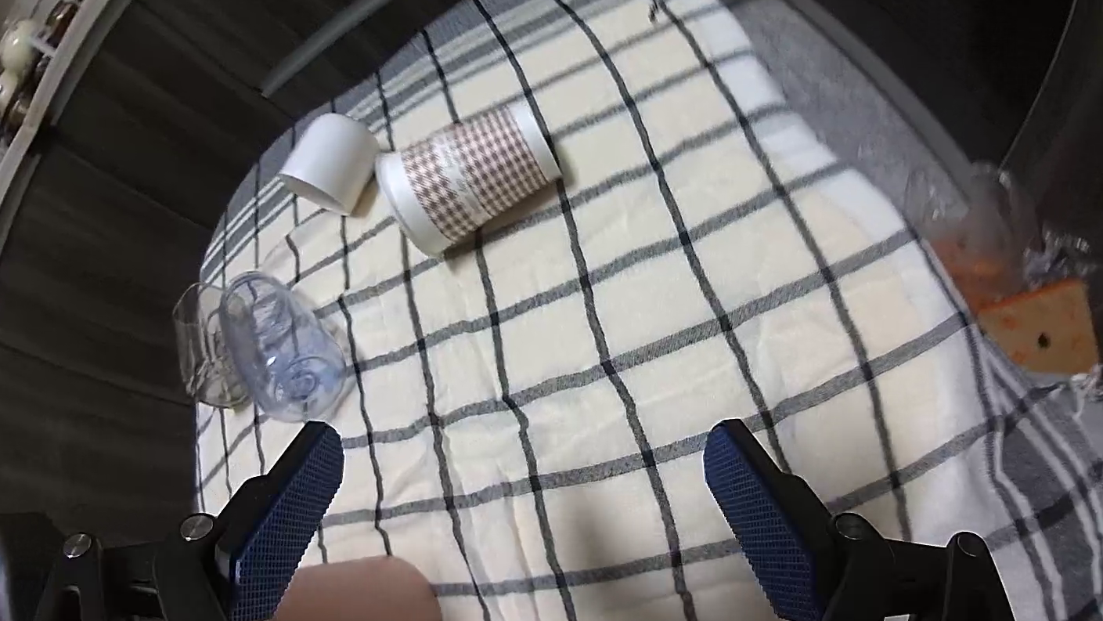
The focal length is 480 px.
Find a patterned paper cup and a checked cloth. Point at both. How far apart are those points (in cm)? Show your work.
Patterned paper cup: at (461, 177), depth ≈ 26.0 cm
Checked cloth: at (544, 378), depth ≈ 25.5 cm
Difference across the image ≈ 11.8 cm
Depth difference = 26.0 − 25.5 = 0.5 cm
Distance = √(difference across the image² + depth difference²) = √(11.8² + 0.5²) = 11.8 cm
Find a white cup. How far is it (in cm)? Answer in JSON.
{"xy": [330, 163], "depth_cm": 33.0}
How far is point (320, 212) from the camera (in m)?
0.392
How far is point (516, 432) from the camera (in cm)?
25.0
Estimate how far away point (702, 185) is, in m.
0.251
